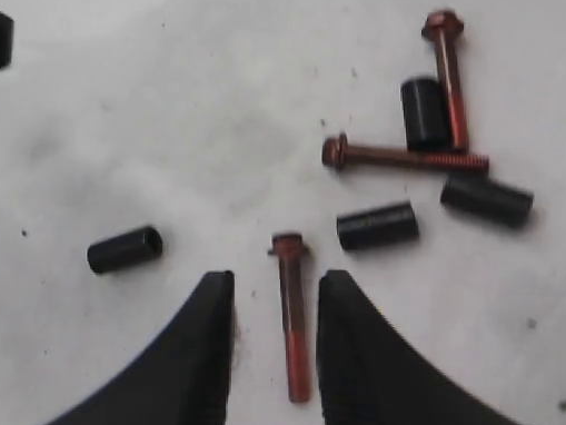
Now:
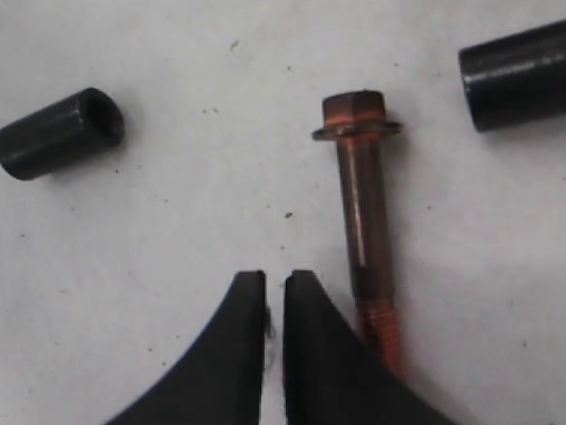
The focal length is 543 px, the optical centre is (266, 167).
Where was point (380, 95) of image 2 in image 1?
[300, 235]
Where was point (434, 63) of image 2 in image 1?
[327, 223]
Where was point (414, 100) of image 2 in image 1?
[318, 239]
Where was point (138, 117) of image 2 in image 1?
[172, 241]
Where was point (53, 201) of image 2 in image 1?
[111, 289]
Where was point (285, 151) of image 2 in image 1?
[253, 262]
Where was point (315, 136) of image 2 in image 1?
[268, 253]
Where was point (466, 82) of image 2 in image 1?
[338, 231]
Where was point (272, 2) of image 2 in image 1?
[252, 187]
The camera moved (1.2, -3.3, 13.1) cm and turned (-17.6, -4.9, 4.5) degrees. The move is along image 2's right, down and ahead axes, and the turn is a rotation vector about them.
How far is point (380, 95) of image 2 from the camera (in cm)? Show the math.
Match in image 1: (300, 235)
Lens distortion: small
Corrected for the turn = (300, 235) rotated by (17.6, 4.9, -4.5) degrees = (347, 62)
Shift in x = 347 - 380 = -33 px
Pixels from centre = 347 - 266 = 81 px
Depth = (focal length × move right - pixels from centre × move ahead) / shift = (543 × 1.2 - 81 × 13.1) / (-33) = (651.6 - 1061.1) / (-33) = -409.5 / (-33) = 12.4 cm
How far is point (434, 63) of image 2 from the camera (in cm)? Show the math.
Match in image 1: (327, 223)
Lens distortion: small
Corrected for the turn = (327, 223) rotated by (17.6, 4.9, -4.5) degrees = (374, 47)
Shift in x = 374 - 434 = -60 px
Pixels from centre = 374 - 266 = 108 px
Depth = (focal length × move right - pixels from centre × move ahead) / shift = (543 × 1.2 - 108 × 13.1) / (-60) = (651.6 - 1414.8) / (-60) = -763.2 / (-60) = 12.7 cm
